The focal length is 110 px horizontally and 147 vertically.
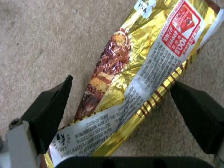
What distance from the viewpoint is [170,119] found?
116mm

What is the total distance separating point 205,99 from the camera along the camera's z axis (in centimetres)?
8.2

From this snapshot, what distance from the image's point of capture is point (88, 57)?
141 mm

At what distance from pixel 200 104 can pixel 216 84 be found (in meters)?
0.059

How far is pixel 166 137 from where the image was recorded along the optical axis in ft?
0.370

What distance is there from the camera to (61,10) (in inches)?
6.28

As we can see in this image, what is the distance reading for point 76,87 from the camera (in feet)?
0.448

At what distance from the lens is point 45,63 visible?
149 mm

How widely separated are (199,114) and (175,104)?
39 millimetres

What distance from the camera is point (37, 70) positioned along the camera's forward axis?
0.149 m

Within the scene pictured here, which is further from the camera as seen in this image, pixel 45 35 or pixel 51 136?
pixel 45 35

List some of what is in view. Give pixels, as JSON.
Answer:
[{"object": "gold foil snack wrapper", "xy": [130, 76]}]

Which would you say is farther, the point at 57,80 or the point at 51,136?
the point at 57,80

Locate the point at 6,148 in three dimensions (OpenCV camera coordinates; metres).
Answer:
(-0.058, 0.026, 0.062)

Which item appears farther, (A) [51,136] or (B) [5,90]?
(B) [5,90]

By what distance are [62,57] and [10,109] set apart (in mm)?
82

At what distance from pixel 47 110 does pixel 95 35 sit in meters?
0.093

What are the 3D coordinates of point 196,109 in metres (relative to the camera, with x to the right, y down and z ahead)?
(0.062, 0.013, 0.081)
